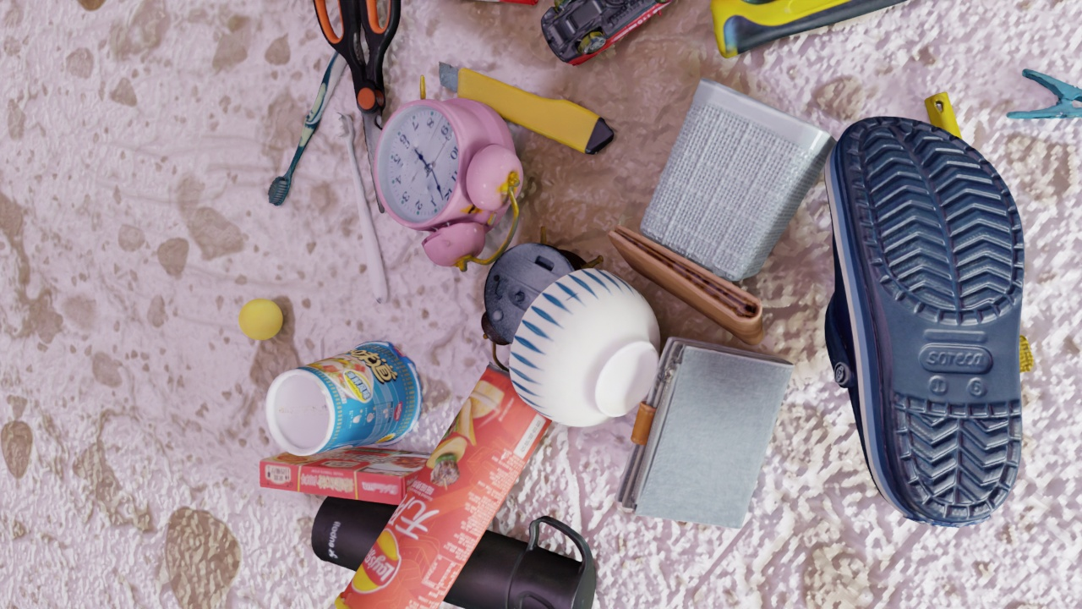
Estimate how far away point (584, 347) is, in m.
0.523
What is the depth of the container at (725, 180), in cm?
53.5
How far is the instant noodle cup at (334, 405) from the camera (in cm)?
66.8
